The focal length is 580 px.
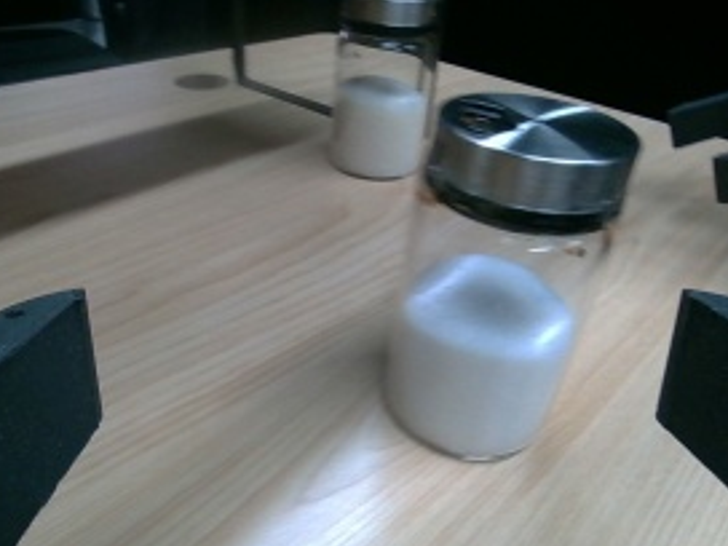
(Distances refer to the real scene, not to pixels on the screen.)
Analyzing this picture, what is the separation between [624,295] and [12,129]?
17.88 inches

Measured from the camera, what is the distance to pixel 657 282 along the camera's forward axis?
1.140 feet

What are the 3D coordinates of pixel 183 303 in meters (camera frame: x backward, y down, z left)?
(-0.279, 0.015, 0.089)

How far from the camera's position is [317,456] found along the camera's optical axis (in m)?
0.212

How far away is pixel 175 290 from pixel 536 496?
18.8 cm

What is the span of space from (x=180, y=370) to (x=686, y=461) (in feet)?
0.670

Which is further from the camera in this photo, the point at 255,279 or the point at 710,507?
the point at 255,279

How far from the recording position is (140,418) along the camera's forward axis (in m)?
0.217

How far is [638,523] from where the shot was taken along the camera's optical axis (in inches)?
8.13

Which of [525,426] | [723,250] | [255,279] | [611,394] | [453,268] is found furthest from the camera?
[723,250]

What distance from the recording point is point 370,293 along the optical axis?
30.6 cm

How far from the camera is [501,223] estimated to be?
0.597 ft

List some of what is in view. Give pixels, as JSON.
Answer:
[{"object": "metal cap", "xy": [533, 148]}]

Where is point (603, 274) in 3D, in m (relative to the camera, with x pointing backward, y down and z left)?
(-0.349, 0.001, -0.138)

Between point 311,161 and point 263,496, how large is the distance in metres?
0.298

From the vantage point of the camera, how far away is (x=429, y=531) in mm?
193

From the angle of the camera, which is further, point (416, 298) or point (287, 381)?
point (287, 381)

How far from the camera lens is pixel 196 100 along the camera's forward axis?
0.541m
